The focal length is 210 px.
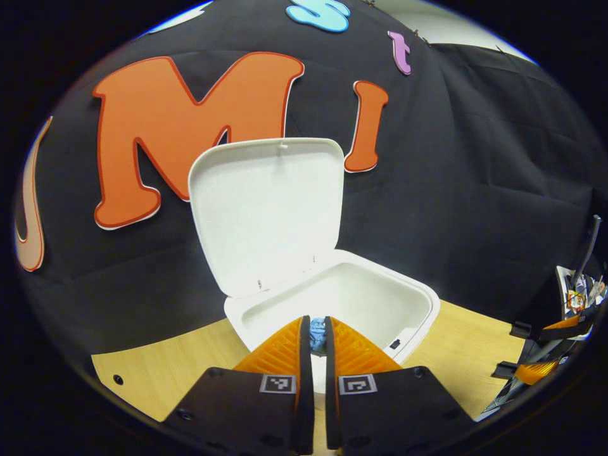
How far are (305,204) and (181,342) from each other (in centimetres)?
57.1

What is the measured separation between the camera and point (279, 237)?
0.262 metres

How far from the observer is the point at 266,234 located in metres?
0.248

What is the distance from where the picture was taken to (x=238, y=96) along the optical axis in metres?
0.257

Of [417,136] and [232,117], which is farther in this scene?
[417,136]

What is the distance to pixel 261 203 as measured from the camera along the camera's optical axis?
0.744 ft

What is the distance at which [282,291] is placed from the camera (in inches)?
10.71

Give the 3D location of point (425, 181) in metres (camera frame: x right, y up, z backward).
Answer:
(0.389, 0.174, -0.553)

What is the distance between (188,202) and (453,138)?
0.791 metres

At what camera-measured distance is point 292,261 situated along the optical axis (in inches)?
11.48

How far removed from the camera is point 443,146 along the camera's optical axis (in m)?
0.498

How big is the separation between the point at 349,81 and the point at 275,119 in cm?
18.2

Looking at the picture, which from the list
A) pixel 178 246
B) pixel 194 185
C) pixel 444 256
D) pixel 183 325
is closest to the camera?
pixel 194 185

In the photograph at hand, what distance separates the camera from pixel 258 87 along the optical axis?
261 mm

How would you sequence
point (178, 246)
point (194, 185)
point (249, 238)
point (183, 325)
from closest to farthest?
point (194, 185)
point (249, 238)
point (178, 246)
point (183, 325)

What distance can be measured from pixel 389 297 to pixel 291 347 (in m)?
0.222

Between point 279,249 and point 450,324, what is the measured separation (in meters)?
0.504

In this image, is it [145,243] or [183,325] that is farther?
[183,325]

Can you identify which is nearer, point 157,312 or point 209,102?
point 209,102

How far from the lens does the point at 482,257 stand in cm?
61.6

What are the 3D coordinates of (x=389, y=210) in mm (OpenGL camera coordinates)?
(243, 58, -541)

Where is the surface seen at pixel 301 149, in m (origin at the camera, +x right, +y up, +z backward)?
(-0.004, 0.104, -0.221)

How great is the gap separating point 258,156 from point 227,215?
3.07 inches
